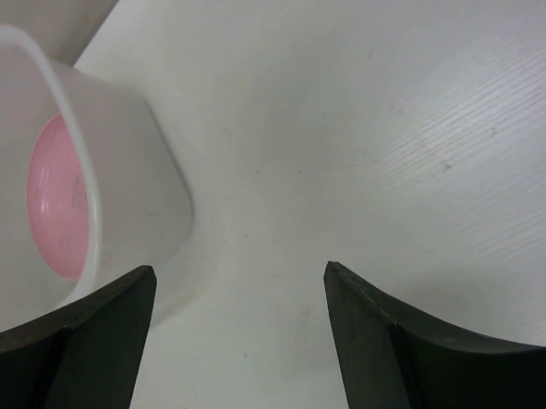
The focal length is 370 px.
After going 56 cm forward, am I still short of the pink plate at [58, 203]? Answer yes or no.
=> No.
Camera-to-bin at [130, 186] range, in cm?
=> Close to 32.3 cm.
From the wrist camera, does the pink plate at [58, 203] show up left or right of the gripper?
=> Hmm, left.
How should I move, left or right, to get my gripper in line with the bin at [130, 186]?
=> Left.
